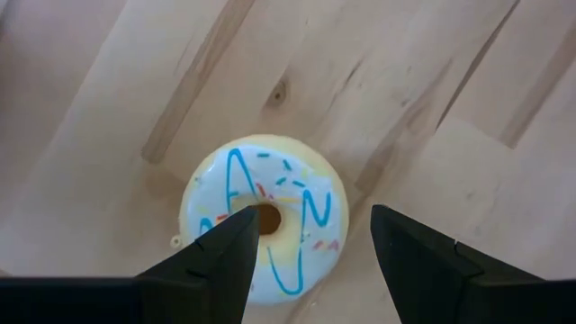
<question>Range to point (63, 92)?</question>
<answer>154 millimeters</answer>
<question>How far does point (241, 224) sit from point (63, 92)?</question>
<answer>139 millimeters</answer>
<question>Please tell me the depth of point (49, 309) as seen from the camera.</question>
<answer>35 millimeters</answer>
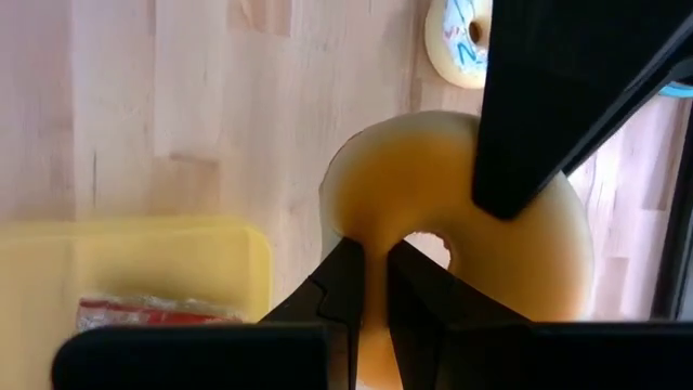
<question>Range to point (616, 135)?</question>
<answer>361 millimeters</answer>
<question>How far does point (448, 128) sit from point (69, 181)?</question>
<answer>246 millimeters</answer>
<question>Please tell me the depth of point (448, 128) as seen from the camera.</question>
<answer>88 millimeters</answer>
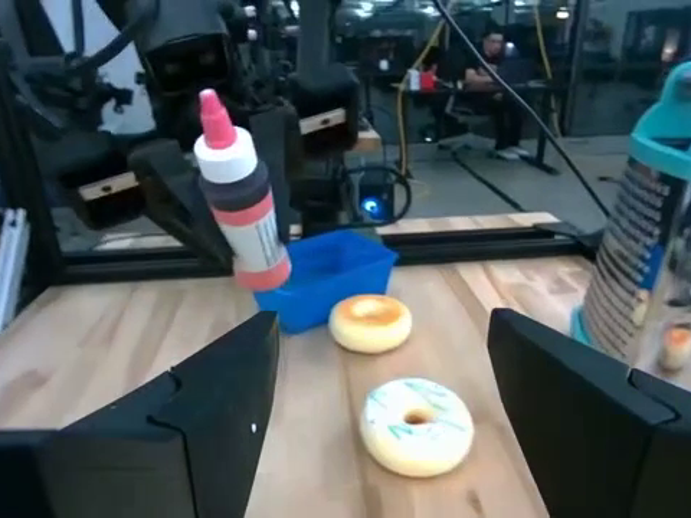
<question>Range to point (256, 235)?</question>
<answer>240 millimeters</answer>
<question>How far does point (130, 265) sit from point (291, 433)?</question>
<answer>382 millimeters</answer>
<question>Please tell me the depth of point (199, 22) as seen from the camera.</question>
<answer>241 millimeters</answer>
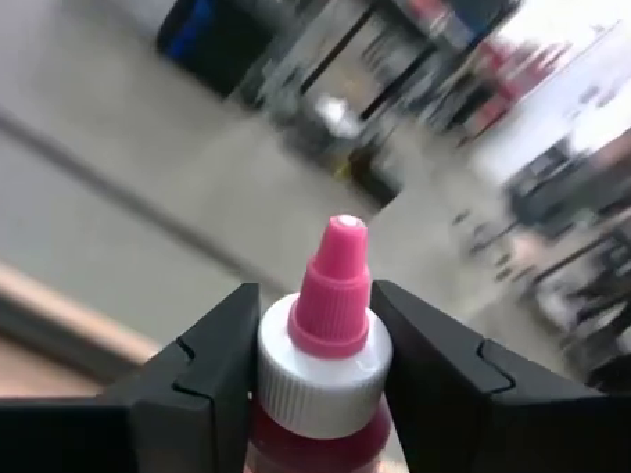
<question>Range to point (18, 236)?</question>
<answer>1371 millimeters</answer>
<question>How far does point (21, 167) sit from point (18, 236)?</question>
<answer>308 millimeters</answer>
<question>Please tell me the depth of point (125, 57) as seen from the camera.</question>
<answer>2344 millimeters</answer>
